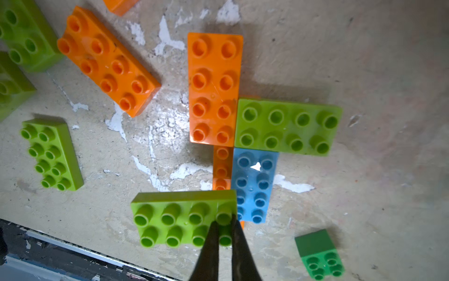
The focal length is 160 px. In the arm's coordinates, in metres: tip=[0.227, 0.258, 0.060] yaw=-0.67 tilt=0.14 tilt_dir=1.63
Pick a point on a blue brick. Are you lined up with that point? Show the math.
Blue brick: at (254, 187)
Where the gripper would land: (228, 188)
Offset right in the image ≈ 0.020 m
Offset up in the image ≈ 0.007 m
Image right, in the arm's axes = (cos(yaw), sin(yaw)) = (cos(-0.67), sin(-0.67)) = (0.784, -0.621)
Image up, in the arm's axes = (-sin(yaw), cos(yaw)) = (0.621, 0.784)
Move = offset right × image right + offset up × image up = 0.020 × (0.784, -0.621) + 0.007 × (0.621, 0.784) = (0.020, -0.007) m
Goal = tip + move = (0.227, 0.258) + (0.020, -0.007) = (0.247, 0.251) m
Distance to move = √(0.020² + (-0.007)²) = 0.021 m
Lined up (within 0.02 m)? 0.021 ≥ 0.02, so no
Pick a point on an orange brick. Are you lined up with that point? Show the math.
Orange brick: at (215, 89)
Where the gripper would land: (228, 188)
Offset right in the image ≈ -0.009 m
Offset up in the image ≈ 0.074 m
Image right, in the arm's axes = (cos(yaw), sin(yaw)) = (cos(-0.67), sin(-0.67)) = (0.784, -0.621)
Image up, in the arm's axes = (-sin(yaw), cos(yaw)) = (0.621, 0.784)
Move = offset right × image right + offset up × image up = -0.009 × (0.784, -0.621) + 0.074 × (0.621, 0.784) = (0.039, 0.064) m
Goal = tip + move = (0.227, 0.258) + (0.039, 0.064) = (0.266, 0.322) m
Distance to move = √(0.039² + 0.064²) = 0.075 m
Lined up (within 0.02 m)? 0.075 ≥ 0.02, so no
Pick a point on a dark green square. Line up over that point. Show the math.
Dark green square: at (318, 253)
Where the gripper would land: (228, 188)
Offset right in the image ≈ 0.083 m
Offset up in the image ≈ -0.058 m
Image right, in the arm's axes = (cos(yaw), sin(yaw)) = (cos(-0.67), sin(-0.67)) = (0.784, -0.621)
Image up, in the arm's axes = (-sin(yaw), cos(yaw)) = (0.621, 0.784)
Move = offset right × image right + offset up × image up = 0.083 × (0.784, -0.621) + (-0.058) × (0.621, 0.784) = (0.029, -0.097) m
Goal = tip + move = (0.227, 0.258) + (0.029, -0.097) = (0.256, 0.161) m
Distance to move = √(0.029² + (-0.097)²) = 0.101 m
Already lined up (within 0.02 m)? 0.101 ≥ 0.02, so no
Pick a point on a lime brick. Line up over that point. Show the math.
Lime brick: at (287, 126)
Where the gripper would land: (228, 188)
Offset right in the image ≈ 0.038 m
Offset up in the image ≈ 0.053 m
Image right, in the arm's axes = (cos(yaw), sin(yaw)) = (cos(-0.67), sin(-0.67)) = (0.784, -0.621)
Image up, in the arm's axes = (-sin(yaw), cos(yaw)) = (0.621, 0.784)
Move = offset right × image right + offset up × image up = 0.038 × (0.784, -0.621) + 0.053 × (0.621, 0.784) = (0.063, 0.018) m
Goal = tip + move = (0.227, 0.258) + (0.063, 0.018) = (0.290, 0.276) m
Distance to move = √(0.063² + 0.018²) = 0.066 m
Already lined up (within 0.02 m)? 0.066 ≥ 0.02, so no
